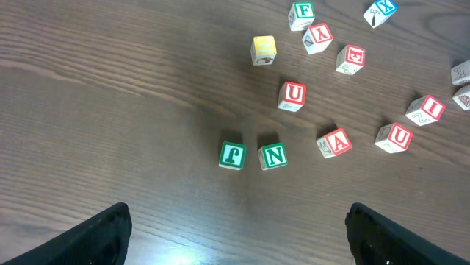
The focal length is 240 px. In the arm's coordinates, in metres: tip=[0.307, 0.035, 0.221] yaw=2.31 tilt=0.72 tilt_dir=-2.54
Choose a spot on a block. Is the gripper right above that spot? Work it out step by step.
Block: pixel (424, 111)
Spot straight below the gripper: (215, 202)
Error right in the picture: about 0.300 m
Error up in the picture: about 0.127 m
Picture right, in the arm's axes = (cos(yaw), sin(yaw)) = (cos(2.31), sin(2.31)) = (-0.674, 0.739)
Picture up, in the arm's axes = (-sin(yaw), cos(yaw)) = (-0.739, -0.674)
Move = error right * picture right + error up * picture up = 0.300 * (-0.674, 0.739) + 0.127 * (-0.739, -0.674) = (-0.296, 0.136) m
Goal = tip + move = (0.307, 0.035) + (-0.296, 0.136) = (0.011, 0.171) m
Length of the move = sqrt((-0.296)^2 + 0.136^2) = 0.326 m
Lined up (within 0.02 m)? 0.326 >= 0.02, so no
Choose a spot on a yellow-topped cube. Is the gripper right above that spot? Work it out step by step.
Yellow-topped cube: pixel (263, 50)
Spot straight below the gripper: (215, 202)
Error right in the picture: about 0.062 m
Error up in the picture: about 0.212 m
Picture right, in the arm's axes = (cos(yaw), sin(yaw)) = (cos(2.31), sin(2.31)) = (-0.674, 0.739)
Picture up, in the arm's axes = (-sin(yaw), cos(yaw)) = (-0.739, -0.674)
Move = error right * picture right + error up * picture up = 0.062 * (-0.674, 0.739) + 0.212 * (-0.739, -0.674) = (-0.198, -0.097) m
Goal = tip + move = (0.307, 0.035) + (-0.198, -0.097) = (0.109, -0.062) m
Length of the move = sqrt((-0.198)^2 + (-0.097)^2) = 0.220 m
Lined up (within 0.02 m)? 0.220 >= 0.02, so no
